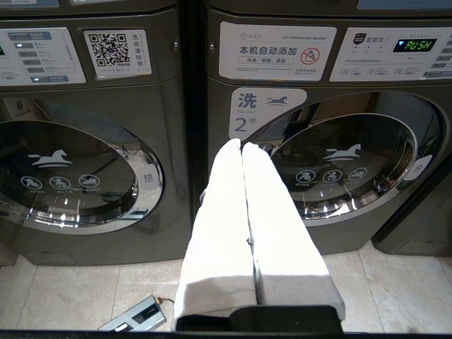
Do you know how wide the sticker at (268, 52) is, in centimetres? roughly 9.8 cm
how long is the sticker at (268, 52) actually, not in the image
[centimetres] About 19.0 cm, I think.
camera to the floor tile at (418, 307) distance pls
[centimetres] 117.3 cm, roughly.
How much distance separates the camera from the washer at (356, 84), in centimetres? Its depth is about 59.3 cm.
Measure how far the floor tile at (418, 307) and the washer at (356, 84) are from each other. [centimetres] About 103.0 cm apart.
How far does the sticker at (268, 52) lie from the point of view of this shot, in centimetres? I'd estimate 53.5 cm.
